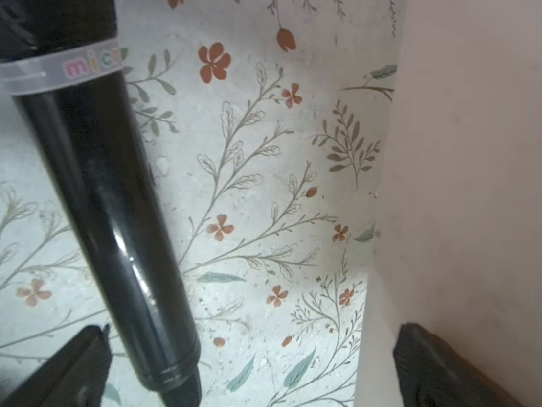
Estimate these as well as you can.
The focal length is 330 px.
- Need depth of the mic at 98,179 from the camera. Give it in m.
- Approx. 0.111 metres.
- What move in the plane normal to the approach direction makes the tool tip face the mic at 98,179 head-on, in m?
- Left 0.055 metres, up 0.031 metres.
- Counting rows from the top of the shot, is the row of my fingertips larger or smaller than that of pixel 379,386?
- Smaller.
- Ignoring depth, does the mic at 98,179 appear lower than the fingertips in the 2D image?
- No.
